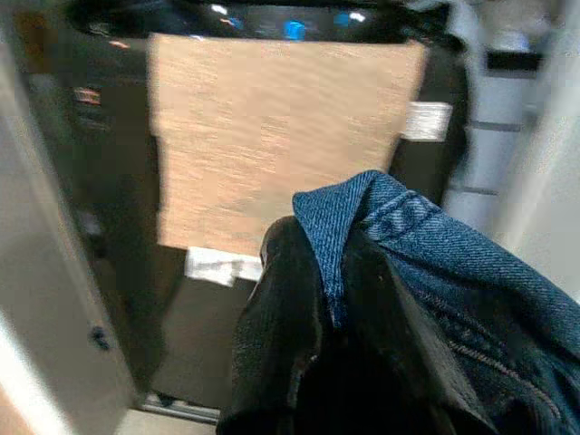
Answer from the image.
I need to know: is the surface at (288, 134) over 630mm from the camera?
a. No
b. Yes
a
I need to know: is the surface at (298, 54) over 140mm from the camera?
a. Yes
b. No
a
I need to know: is the surface at (393, 204) over 200mm from the camera?
a. Yes
b. No
b
I need to know: is the surface at (240, 100) over 500mm from the camera?
a. Yes
b. No
b
I need to know: is the surface at (338, 333) over 150mm from the camera?
a. No
b. Yes
a
I need to know: is the surface at (527, 285) over 130mm from the camera?
a. No
b. Yes
a
Report the depth value at the surface at (486, 381).
a. 145mm
b. 81mm
b
